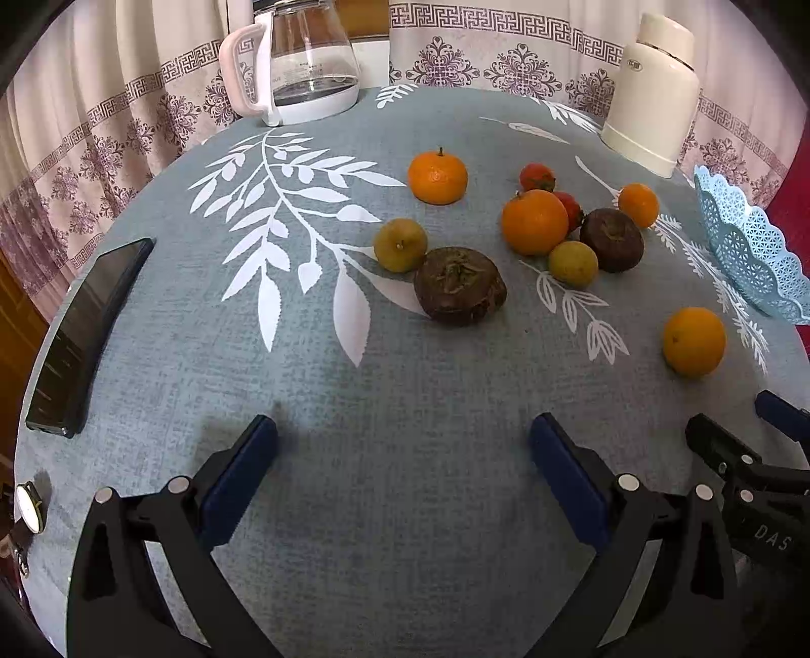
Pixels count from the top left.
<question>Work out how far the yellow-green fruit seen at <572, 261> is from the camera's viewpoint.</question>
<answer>Estimated at 14.2 cm.</answer>
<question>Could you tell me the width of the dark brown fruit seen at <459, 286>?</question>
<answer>I'd put it at 3.8 cm.</answer>
